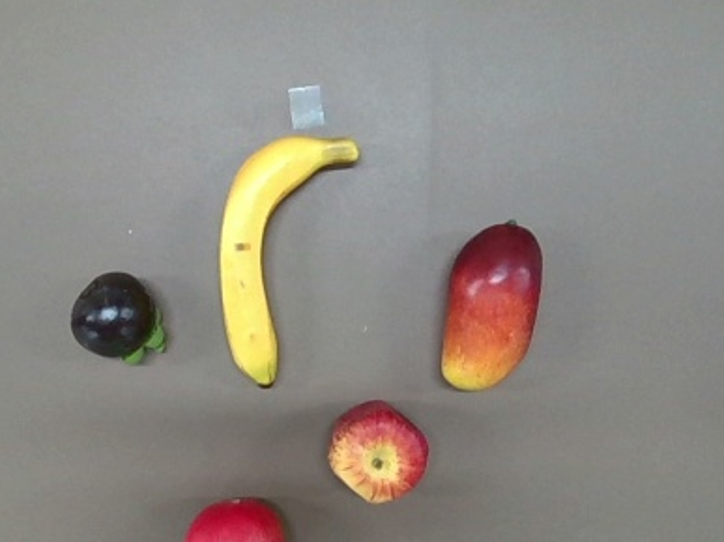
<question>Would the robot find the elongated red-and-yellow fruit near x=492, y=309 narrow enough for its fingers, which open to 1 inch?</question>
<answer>no</answer>
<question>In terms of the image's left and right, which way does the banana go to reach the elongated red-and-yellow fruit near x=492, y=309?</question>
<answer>right</answer>
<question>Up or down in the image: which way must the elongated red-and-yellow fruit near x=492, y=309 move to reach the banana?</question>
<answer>up</answer>
